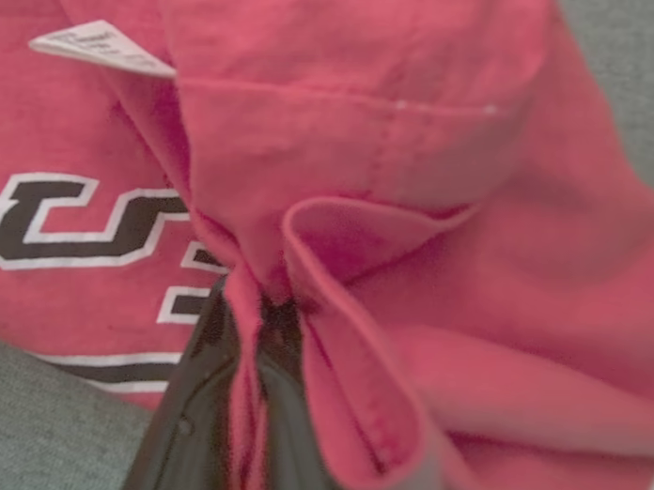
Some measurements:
In this image, is the point at (92, 160) over 6.1 cm away from the camera? (Y/N) -> Y
What is the true 3D distance from the point at (133, 153) to the point at (118, 238)? A rough figure will do. -> About 2 cm.
How far into the scene is the point at (118, 238), counting from the camera? A rough figure will do. -> Approximately 10 cm.
distance camera the point at (11, 401)
A rough figure will do. -> About 10 cm from the camera.
Camera distance of the point at (37, 425)? A rough figure will do. -> It's 10 cm away.
